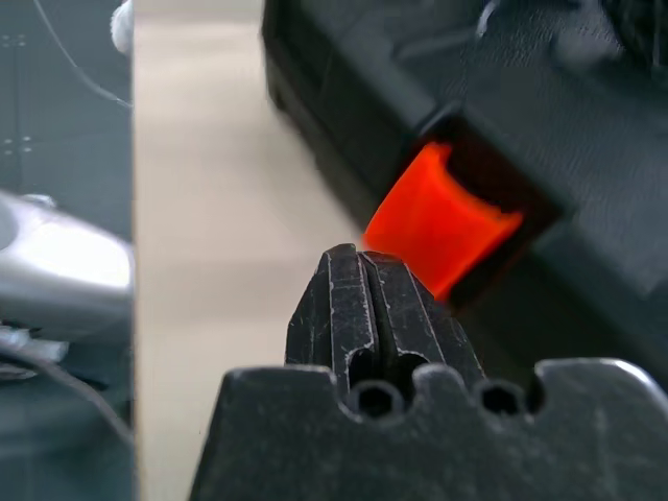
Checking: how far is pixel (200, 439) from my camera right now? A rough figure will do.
10 centimetres from the camera.

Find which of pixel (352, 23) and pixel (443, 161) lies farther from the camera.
Pixel (352, 23) is further.

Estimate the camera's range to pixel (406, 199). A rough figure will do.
It's roughly 11 centimetres from the lens.

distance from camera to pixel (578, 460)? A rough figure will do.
It's roughly 4 centimetres from the lens.

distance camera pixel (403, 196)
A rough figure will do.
Estimated at 11 centimetres.

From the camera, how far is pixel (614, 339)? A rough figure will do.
I'd estimate 8 centimetres.

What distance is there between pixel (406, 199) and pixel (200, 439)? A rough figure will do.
My estimate is 8 centimetres.

